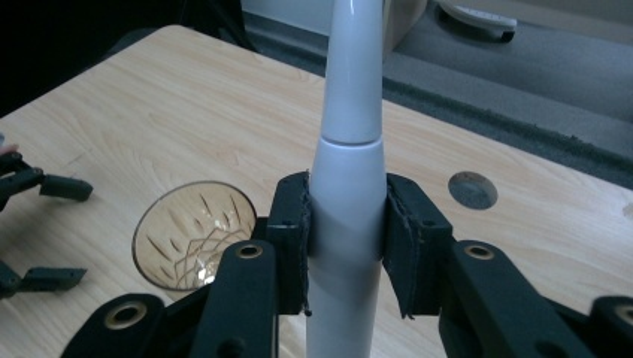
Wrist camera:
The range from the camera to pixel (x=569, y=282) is 28 cm.
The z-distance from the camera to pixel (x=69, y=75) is 128 cm.
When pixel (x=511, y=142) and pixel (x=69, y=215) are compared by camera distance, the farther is pixel (x=511, y=142).
